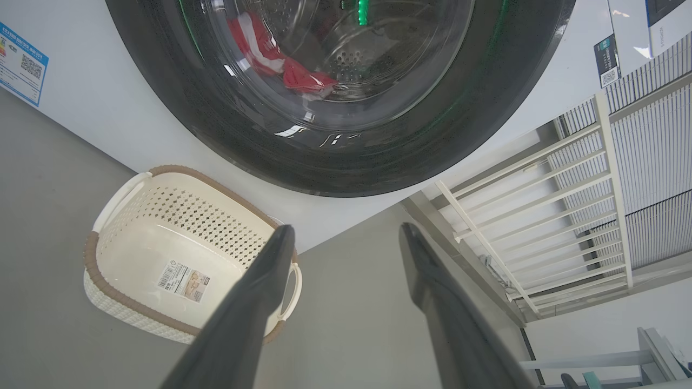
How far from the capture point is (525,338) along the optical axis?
2366 mm

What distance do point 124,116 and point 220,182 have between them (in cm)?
17.6

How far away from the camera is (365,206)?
1.668 ft

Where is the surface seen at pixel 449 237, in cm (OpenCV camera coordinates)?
(65.6, 31.5, 167.0)

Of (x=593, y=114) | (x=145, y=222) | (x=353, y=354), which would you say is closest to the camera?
(x=145, y=222)

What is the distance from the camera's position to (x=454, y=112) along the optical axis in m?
0.34

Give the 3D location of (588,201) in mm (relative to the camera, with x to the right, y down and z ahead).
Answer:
(1510, 79, 1586)

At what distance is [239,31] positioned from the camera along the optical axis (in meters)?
0.36

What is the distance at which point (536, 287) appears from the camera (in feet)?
7.05

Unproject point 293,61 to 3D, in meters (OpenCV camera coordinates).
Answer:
(-0.083, -0.203, 0.416)

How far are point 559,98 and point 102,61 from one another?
2.073 ft

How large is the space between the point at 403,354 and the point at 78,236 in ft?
2.92

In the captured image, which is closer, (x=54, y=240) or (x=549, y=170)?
(x=54, y=240)

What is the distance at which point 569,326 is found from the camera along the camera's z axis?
2194 millimetres

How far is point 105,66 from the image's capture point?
0.35m

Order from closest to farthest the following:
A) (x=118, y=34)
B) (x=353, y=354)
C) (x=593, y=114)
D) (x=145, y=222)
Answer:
(x=118, y=34)
(x=145, y=222)
(x=353, y=354)
(x=593, y=114)

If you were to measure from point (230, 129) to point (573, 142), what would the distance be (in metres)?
1.72

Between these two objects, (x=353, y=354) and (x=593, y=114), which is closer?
(x=353, y=354)

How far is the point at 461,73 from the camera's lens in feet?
1.03

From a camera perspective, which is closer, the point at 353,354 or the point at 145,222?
the point at 145,222

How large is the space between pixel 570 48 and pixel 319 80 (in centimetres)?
34.2

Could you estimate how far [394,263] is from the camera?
3.626 feet

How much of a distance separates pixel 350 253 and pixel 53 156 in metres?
0.76
